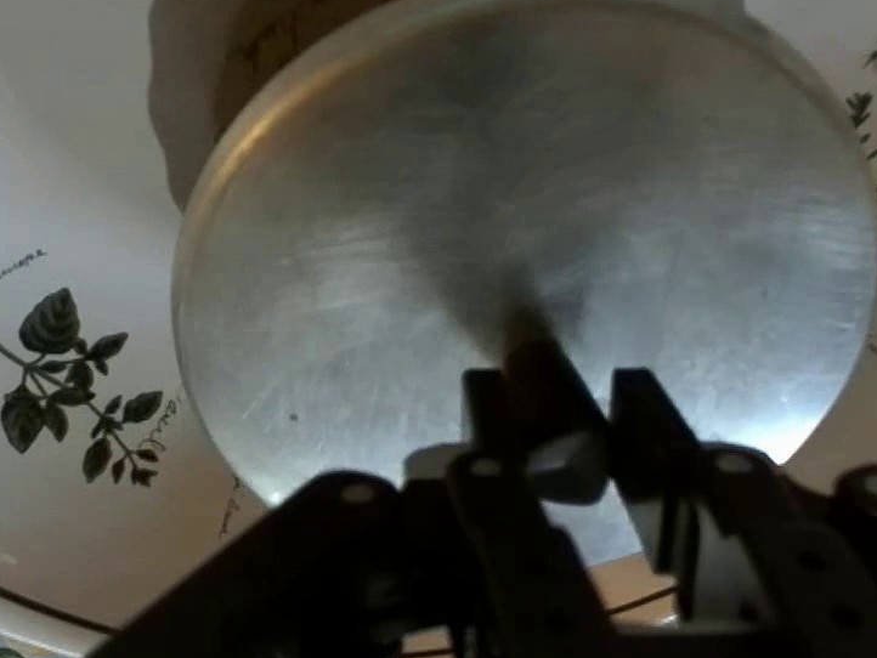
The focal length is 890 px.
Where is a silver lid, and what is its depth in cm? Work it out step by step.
Location: (552, 149)
Opposite edges: (177, 254), (872, 196)
Span in the image = sqrt((872 - 177)^2 + (254 - 196)^2) = 697 px
True span ≈ 12.7 cm
Depth = focal length * true span / span in the image = 890 * 12.7 / 697 = 16.2 cm
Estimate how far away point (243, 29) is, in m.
0.210
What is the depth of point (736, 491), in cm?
11.9
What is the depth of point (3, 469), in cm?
23.3
